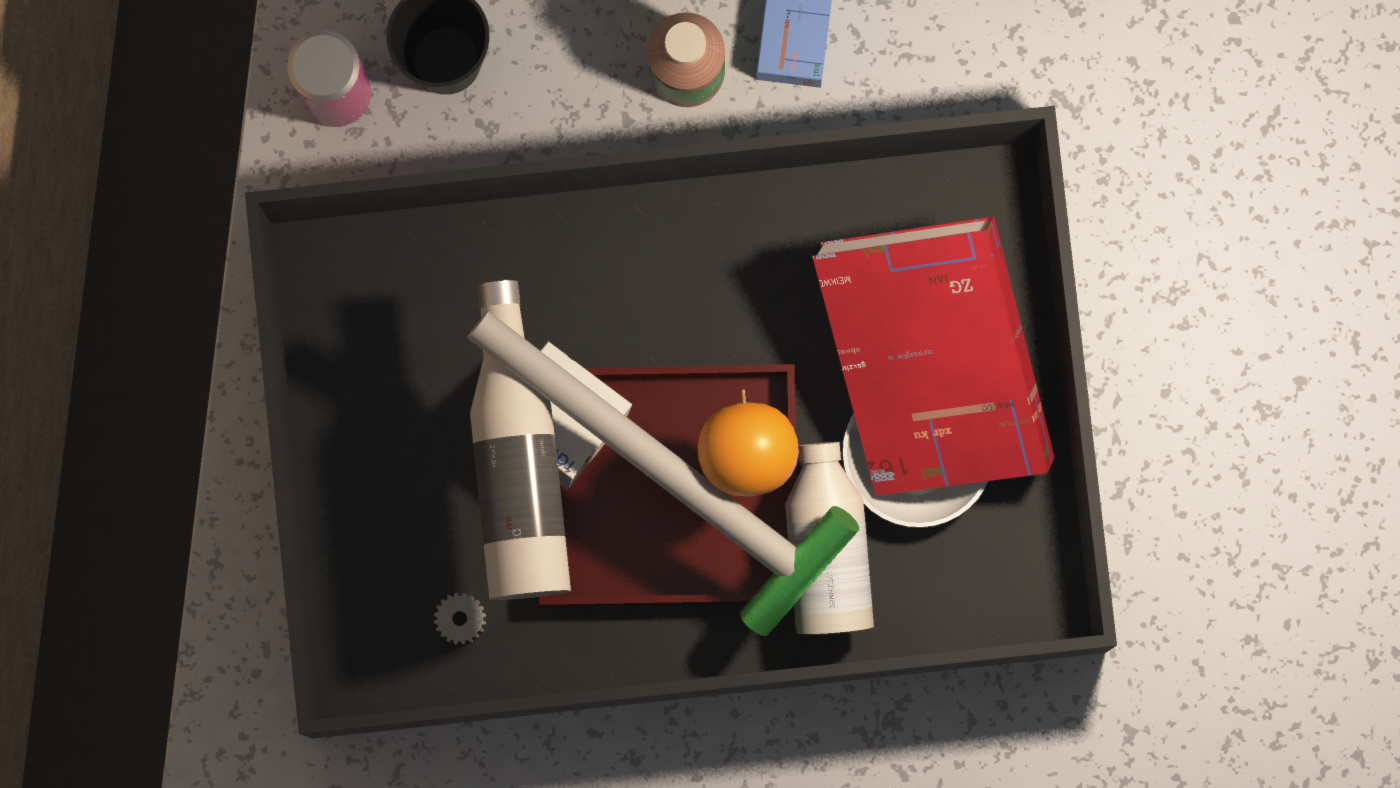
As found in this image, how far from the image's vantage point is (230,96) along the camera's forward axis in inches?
182.13

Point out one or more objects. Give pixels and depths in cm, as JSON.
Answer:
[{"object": "bottle", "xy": [849, 569], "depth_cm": 382.3}, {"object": "book", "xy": [934, 356], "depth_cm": 381.2}]

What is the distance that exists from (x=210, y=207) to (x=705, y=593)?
904 millimetres

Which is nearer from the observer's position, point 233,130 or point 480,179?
point 480,179

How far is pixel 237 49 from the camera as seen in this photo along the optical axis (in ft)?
15.191

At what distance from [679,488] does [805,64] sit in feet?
1.146

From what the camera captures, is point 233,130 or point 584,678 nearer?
point 584,678

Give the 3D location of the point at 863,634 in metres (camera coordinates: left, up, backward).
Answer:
(-0.123, -0.181, -3.893)

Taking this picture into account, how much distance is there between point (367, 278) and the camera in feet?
12.865

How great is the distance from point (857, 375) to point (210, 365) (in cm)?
94.6

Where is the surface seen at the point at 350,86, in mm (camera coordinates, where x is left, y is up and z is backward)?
(257, 226, -3806)

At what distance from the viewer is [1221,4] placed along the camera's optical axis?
3.940 meters

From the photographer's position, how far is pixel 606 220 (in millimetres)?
3924

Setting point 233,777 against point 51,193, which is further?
point 51,193

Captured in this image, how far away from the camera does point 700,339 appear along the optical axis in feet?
12.845

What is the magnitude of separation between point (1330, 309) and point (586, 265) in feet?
1.851

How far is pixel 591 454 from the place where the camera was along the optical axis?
3837 mm

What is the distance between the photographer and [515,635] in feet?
12.777
